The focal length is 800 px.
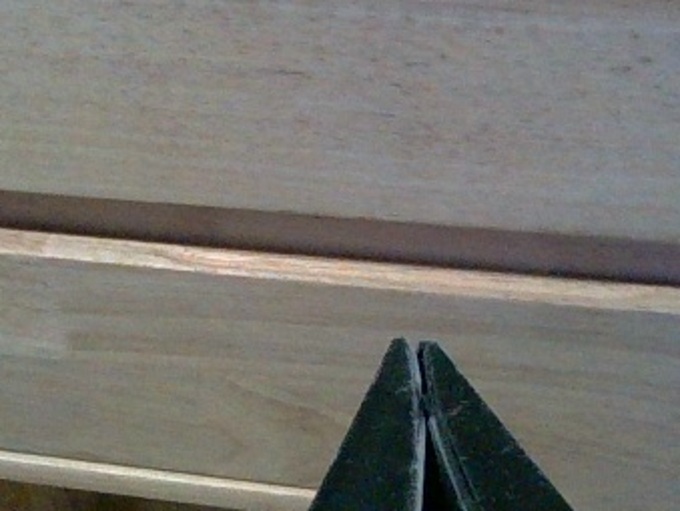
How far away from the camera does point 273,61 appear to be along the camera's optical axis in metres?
0.256

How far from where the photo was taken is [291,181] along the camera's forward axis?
0.284 metres

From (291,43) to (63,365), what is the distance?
0.191 m

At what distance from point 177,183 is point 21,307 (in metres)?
0.101

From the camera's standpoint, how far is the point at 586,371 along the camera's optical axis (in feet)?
1.051

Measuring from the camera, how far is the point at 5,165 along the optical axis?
0.969ft

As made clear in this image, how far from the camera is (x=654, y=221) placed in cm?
27.5

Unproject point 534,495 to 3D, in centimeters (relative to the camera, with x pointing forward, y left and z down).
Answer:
(7.4, -1.8, 2.2)

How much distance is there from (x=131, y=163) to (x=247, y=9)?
0.076m

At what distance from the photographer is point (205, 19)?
249 mm

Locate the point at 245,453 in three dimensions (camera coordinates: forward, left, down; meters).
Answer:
(0.380, 0.044, 0.092)

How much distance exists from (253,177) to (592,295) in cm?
13.4

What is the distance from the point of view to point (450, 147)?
267mm

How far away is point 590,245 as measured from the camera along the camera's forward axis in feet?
0.956

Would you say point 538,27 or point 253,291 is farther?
point 253,291

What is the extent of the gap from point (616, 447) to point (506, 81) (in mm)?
179

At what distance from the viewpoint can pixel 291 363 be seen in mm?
338

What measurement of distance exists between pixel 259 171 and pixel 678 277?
160mm

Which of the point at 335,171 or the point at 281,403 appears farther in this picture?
the point at 281,403

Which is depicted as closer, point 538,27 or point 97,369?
point 538,27

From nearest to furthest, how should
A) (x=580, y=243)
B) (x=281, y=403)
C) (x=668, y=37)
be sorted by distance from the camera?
(x=668, y=37), (x=580, y=243), (x=281, y=403)

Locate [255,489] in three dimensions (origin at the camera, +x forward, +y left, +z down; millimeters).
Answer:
(392, 40, 112)

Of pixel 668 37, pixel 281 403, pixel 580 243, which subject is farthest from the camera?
pixel 281 403
